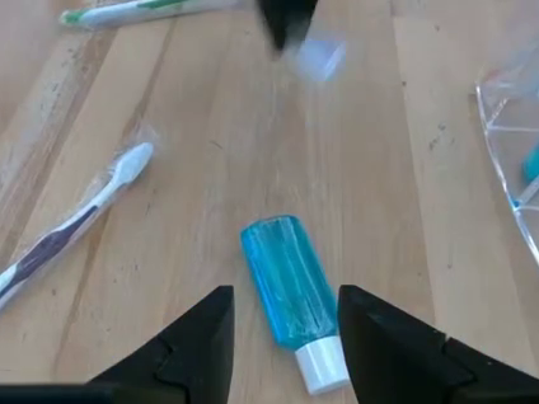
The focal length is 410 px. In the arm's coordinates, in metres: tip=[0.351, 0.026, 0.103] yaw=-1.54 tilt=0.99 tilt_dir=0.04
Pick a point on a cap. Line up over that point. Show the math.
Cap: pixel (318, 356)
Going straight down, the gripper lands at: (270, 398)
Gap right in the picture ≈ 0.021 m
Gap up in the picture ≈ 0.013 m
Picture right, in the arm's axes = (cos(yaw), sin(yaw)) = (cos(-1.54), sin(-1.54)) = (0.031, -1.000)
Picture up, in the arm's axes = (-sin(yaw), cos(yaw)) = (1.000, 0.031)
Move = gap right * picture right + gap up * picture up = 0.021 * (0.031, -1.000) + 0.013 * (1.000, 0.031) = (0.014, -0.021) m
New position = tip + move = (0.351, 0.026) + (0.014, -0.021) = (0.365, 0.005) m
Length of the move = sqrt(0.014^2 + (-0.021)^2) = 0.025 m
Lined up to begin with (within 0.02 m)? 0.025 >= 0.02, so no
